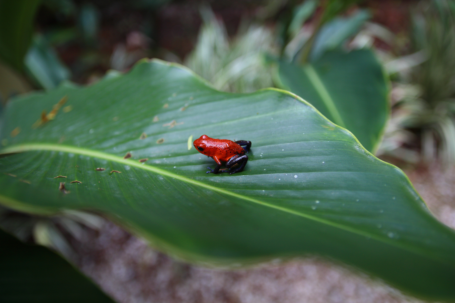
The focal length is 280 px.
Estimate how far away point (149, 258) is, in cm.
21.9
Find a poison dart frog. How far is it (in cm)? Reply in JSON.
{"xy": [224, 153], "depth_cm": 10.0}
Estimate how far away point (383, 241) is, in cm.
6.3
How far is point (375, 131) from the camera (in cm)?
13.5
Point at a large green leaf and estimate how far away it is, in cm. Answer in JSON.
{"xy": [344, 91], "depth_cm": 16.3}
